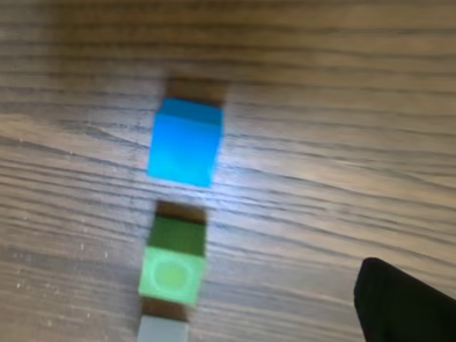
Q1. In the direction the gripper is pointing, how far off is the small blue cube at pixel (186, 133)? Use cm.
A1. 5.7 centimeters

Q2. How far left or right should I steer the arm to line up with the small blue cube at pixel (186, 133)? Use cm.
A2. right by 0.4 centimeters

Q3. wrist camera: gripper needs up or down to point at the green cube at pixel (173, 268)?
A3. down

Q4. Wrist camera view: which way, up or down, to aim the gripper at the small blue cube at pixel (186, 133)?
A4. up

